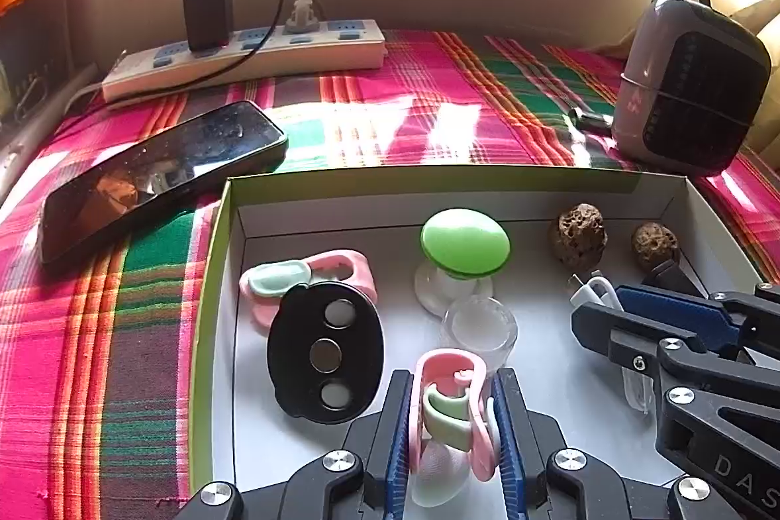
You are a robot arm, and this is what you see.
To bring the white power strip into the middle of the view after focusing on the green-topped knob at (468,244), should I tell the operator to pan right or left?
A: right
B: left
B
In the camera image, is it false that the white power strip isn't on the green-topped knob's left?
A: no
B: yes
B
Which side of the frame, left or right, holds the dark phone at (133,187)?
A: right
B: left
B
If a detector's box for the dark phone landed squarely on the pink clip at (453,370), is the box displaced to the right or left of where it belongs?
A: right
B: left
A
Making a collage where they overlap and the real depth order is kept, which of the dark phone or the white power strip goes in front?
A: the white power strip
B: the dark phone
B
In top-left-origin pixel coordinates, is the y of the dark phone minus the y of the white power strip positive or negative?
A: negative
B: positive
B
